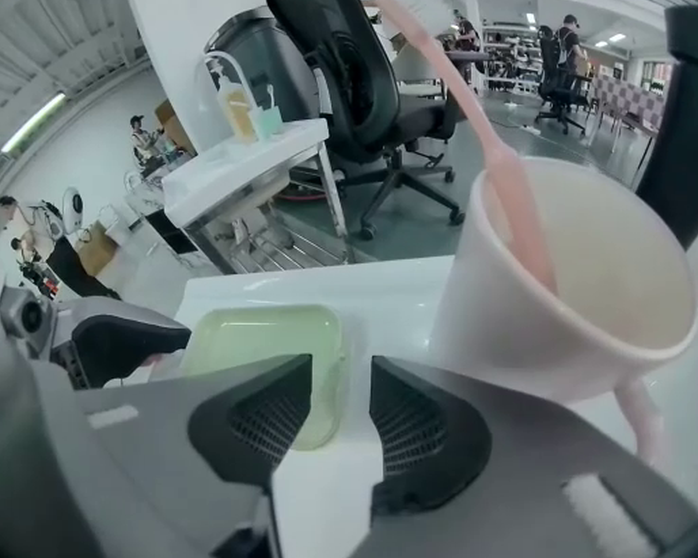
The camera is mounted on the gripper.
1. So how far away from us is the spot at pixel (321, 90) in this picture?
49.1 cm
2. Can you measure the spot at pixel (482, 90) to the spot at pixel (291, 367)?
567.4 cm
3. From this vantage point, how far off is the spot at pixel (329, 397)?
11.6 cm
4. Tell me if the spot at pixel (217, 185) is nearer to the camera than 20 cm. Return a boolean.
False
